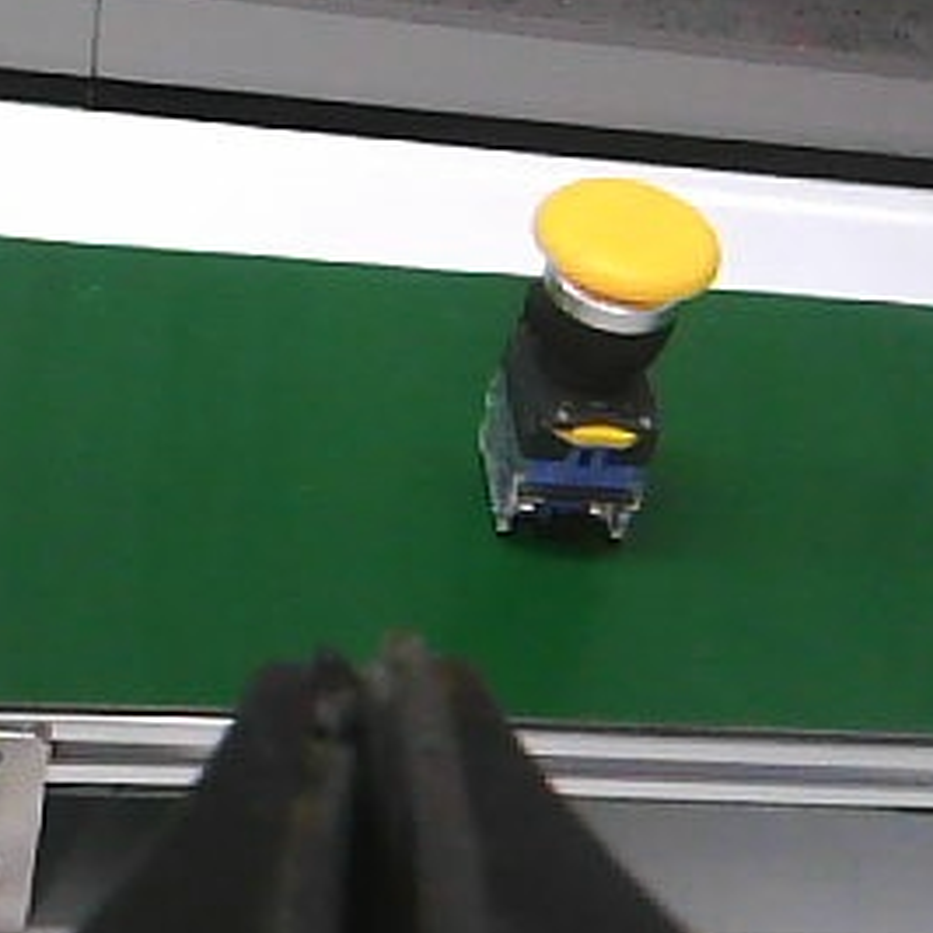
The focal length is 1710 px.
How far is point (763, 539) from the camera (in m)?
0.391
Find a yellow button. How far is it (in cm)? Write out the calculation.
Pixel: (630, 246)
Endpoints: (539, 242), (718, 242)
Apparent size = 718 - 539 = 179 px
True size ≈ 3.5 cm
Distance = focal length * true size / apparent size = 1710 * 3.5 / 179 = 33.4 cm
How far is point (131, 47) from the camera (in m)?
0.607
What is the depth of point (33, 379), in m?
0.394
